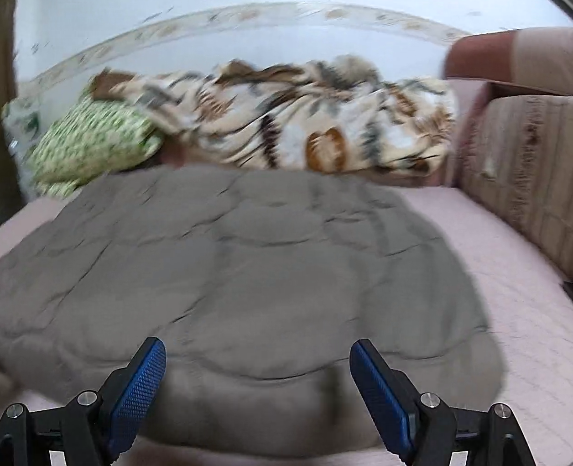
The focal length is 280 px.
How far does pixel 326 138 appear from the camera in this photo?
664mm

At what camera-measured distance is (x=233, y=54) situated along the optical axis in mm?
850

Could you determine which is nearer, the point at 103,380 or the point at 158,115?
the point at 103,380

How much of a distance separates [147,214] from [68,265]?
0.082 metres

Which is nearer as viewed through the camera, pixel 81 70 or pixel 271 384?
pixel 271 384

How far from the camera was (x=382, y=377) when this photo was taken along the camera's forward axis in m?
0.081

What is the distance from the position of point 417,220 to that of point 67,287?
1.048 ft

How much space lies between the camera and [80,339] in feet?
0.410

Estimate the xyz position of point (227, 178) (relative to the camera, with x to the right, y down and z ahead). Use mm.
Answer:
(-67, -65, 321)

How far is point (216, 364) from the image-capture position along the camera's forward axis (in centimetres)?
12.8

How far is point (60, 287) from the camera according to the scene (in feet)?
0.489

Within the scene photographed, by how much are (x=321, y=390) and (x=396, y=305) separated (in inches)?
2.86

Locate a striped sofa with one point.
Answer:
(549, 187)

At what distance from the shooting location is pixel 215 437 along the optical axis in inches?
4.73

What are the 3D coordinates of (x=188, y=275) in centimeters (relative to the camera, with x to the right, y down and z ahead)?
(-6.1, 2.6, 16.6)

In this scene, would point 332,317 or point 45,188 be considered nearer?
point 332,317

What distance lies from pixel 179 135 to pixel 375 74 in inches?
24.33

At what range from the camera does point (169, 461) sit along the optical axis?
13.1 cm
